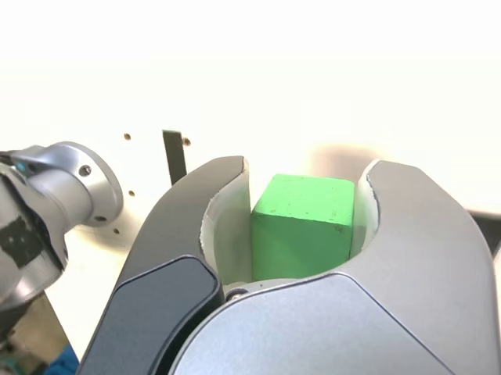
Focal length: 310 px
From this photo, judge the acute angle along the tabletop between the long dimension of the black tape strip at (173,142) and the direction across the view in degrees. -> Approximately 88°
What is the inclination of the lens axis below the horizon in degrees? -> Approximately 56°
